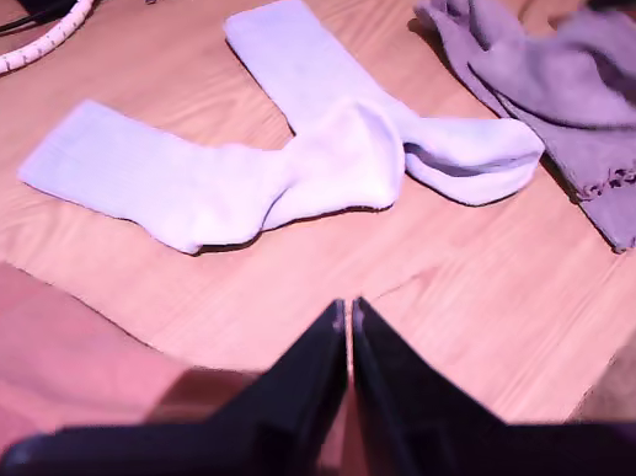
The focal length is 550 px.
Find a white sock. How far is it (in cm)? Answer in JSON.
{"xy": [193, 194], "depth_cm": 33.7}
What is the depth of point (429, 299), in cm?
30.7
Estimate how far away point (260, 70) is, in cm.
39.7
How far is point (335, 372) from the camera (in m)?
0.105
